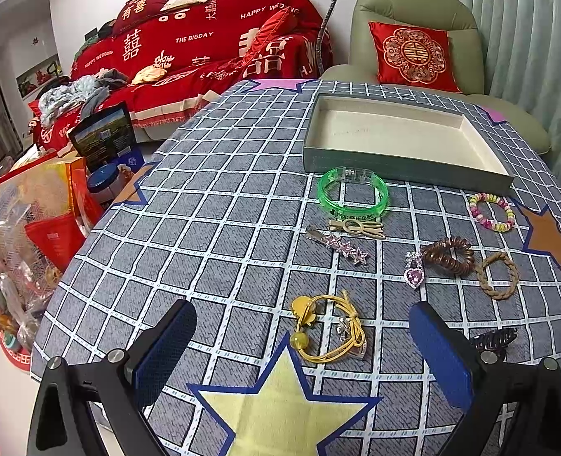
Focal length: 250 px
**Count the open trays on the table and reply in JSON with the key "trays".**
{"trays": 1}

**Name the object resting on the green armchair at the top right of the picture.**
A red cushion

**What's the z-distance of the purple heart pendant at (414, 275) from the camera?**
192 millimetres

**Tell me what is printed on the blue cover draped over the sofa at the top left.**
The cover on that sofa is red rather than blue, and it has white lettering such as "HAPPY" and Chinese characters.

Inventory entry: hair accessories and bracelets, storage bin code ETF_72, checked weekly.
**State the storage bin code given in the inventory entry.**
The storage bin code is ETF_72.

